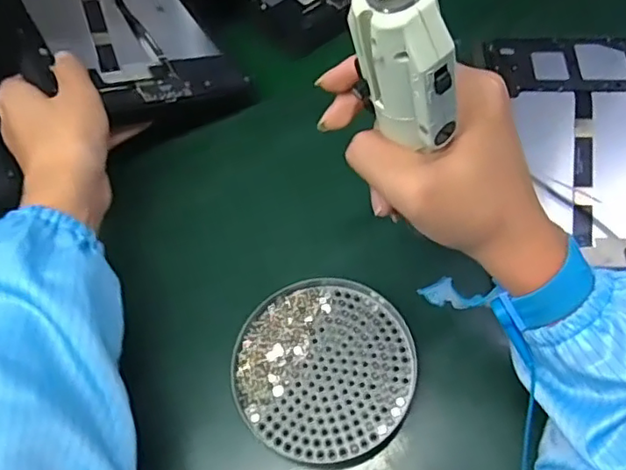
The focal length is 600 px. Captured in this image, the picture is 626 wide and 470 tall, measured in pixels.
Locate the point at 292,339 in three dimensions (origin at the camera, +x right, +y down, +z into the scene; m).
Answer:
(-0.013, 0.068, 0.399)

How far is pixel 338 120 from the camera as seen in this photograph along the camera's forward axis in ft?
1.006

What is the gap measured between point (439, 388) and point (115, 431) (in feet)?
0.637

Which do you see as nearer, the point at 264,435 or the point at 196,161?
the point at 264,435

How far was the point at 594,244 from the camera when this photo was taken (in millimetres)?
405

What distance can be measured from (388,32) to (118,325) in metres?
0.232

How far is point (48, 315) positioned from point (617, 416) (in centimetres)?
28.1

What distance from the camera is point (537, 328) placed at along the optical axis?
30.1cm

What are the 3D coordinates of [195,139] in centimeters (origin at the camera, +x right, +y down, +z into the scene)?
(-9.7, -7.9, 50.3)

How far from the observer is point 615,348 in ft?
0.917

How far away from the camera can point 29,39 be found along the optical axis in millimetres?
460

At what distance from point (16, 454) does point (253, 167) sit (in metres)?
0.290

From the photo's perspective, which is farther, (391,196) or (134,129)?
(134,129)

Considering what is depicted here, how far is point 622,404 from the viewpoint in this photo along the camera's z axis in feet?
0.904

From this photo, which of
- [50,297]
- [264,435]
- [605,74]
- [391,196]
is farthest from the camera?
[605,74]

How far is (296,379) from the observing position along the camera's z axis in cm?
38.7

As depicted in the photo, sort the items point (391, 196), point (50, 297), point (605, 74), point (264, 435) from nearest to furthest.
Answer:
point (391, 196), point (50, 297), point (264, 435), point (605, 74)

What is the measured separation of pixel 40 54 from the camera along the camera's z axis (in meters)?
0.452

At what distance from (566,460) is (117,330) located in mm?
250

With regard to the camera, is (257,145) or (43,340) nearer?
(43,340)

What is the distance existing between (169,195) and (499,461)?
12.51 inches

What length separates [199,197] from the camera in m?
0.505

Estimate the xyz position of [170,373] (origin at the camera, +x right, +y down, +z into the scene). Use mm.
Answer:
(-102, 100, 445)
